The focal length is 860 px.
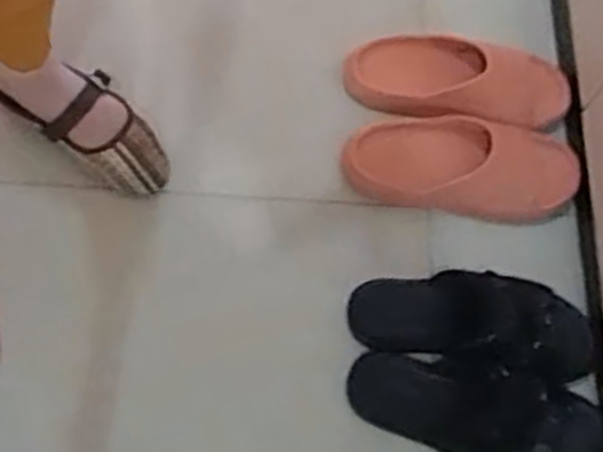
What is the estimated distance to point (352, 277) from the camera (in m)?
0.928

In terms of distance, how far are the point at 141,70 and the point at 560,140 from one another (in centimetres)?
49.2

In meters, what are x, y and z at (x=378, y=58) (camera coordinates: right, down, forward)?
(0.090, -0.200, 1.023)

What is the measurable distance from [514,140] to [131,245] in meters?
0.435

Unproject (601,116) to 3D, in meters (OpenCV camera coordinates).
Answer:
(0.299, -0.111, 0.881)

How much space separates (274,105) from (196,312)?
25.7 cm

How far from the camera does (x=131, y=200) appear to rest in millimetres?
938

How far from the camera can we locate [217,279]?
0.930m

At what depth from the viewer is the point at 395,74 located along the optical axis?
1.010m

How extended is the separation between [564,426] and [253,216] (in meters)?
0.376

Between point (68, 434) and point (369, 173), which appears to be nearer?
point (68, 434)

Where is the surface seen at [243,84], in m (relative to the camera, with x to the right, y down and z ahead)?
(-0.069, -0.167, 1.000)

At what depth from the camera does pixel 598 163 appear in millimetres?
876

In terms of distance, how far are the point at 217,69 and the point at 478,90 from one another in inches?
11.89

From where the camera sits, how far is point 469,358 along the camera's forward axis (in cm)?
85.8

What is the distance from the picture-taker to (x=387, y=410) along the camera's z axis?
0.875 m

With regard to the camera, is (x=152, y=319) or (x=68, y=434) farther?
(x=152, y=319)

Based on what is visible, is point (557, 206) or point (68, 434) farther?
point (557, 206)

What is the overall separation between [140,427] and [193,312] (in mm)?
131

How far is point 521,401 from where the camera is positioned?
83.3 centimetres

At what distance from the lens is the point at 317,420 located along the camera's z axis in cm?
88.6
